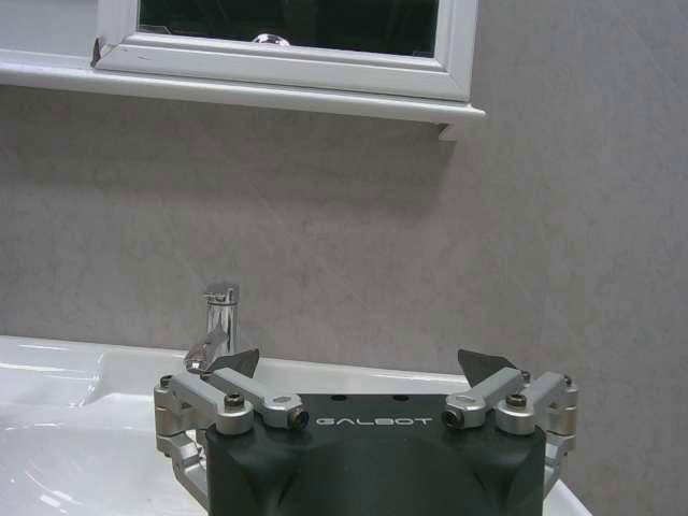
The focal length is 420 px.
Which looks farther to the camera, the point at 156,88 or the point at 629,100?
the point at 629,100

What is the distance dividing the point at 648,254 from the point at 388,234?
0.41m

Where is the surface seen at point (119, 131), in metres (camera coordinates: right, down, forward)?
(-0.335, -0.199, 0.643)

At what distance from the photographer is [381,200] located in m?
0.65

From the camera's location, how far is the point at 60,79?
20.78 inches

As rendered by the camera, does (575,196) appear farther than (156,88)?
Yes

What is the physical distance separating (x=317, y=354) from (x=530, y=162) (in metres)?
0.45

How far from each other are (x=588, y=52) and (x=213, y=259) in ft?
2.17

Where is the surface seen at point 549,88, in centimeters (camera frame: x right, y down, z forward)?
(32.6, -26.5, 64.0)

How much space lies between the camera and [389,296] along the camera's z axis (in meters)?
0.66

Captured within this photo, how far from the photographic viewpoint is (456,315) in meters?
0.66

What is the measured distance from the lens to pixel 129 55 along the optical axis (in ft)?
1.73

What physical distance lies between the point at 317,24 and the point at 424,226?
32.2 cm

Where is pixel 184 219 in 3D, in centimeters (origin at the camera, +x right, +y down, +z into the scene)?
(-23.7, -6.3, 65.1)

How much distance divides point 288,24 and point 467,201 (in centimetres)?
36.0

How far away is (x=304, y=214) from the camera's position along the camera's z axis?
25.59 inches

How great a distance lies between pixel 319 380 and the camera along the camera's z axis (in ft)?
2.10

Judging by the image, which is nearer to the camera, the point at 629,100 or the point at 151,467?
the point at 151,467

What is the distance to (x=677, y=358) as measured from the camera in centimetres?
66.3

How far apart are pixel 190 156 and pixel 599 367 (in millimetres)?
724

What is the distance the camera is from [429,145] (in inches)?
25.36
